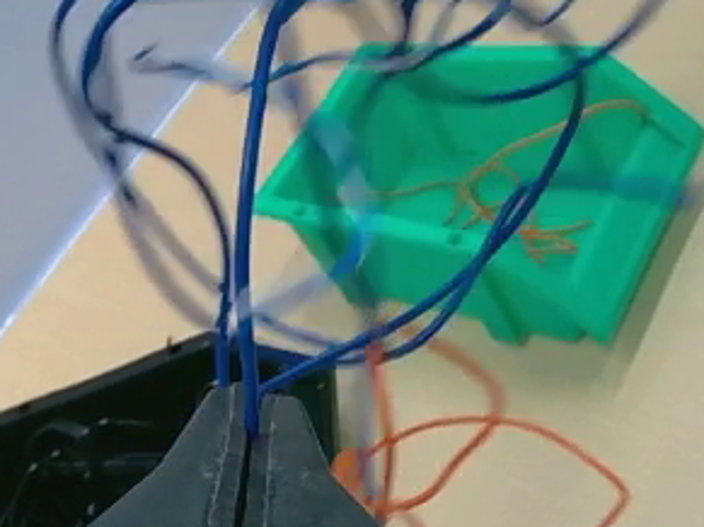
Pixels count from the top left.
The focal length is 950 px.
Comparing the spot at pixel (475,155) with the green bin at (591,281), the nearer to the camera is the green bin at (591,281).
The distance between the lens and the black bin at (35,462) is 45.8 cm.
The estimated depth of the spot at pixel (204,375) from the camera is 43.8 cm.
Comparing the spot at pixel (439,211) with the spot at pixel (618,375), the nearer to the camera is the spot at pixel (618,375).
